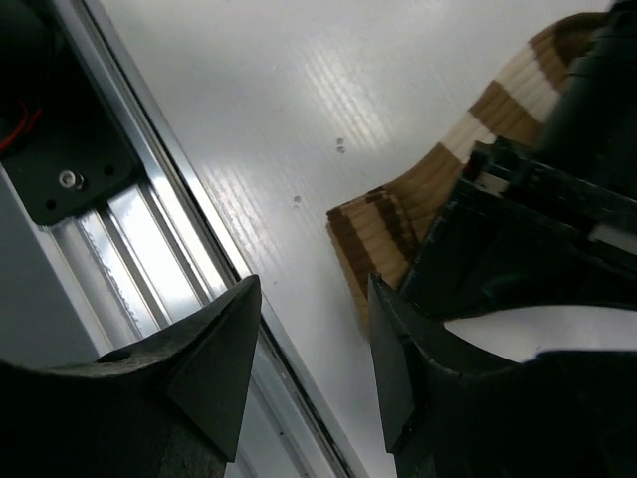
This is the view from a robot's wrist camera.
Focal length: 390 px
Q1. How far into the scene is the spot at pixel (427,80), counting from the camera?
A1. I'd say 9.1 inches.

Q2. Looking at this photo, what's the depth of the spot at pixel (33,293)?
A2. Close to 9.2 inches.

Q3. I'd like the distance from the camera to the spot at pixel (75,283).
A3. Estimated at 9.2 inches.

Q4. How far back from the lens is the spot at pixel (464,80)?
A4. That's 9.1 inches.

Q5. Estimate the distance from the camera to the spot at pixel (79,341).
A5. Looks like 9.1 inches.

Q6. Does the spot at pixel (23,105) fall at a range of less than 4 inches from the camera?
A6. no

